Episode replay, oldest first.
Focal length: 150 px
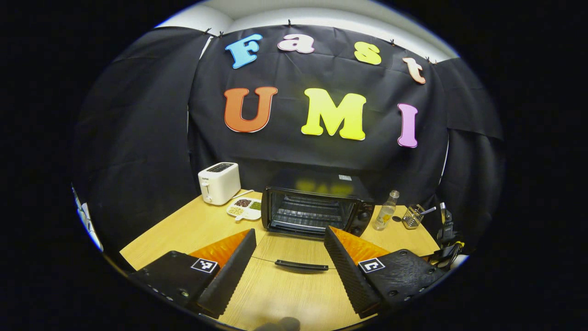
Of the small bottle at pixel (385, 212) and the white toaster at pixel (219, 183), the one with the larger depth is the white toaster.
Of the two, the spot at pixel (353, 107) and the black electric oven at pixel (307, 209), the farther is the spot at pixel (353, 107).
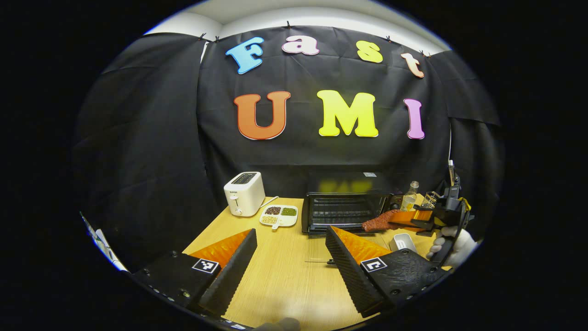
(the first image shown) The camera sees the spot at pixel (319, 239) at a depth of 18.2 inches.
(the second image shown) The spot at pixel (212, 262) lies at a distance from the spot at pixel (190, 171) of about 32.6 inches.
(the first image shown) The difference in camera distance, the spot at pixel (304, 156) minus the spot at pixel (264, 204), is 13.7 inches.
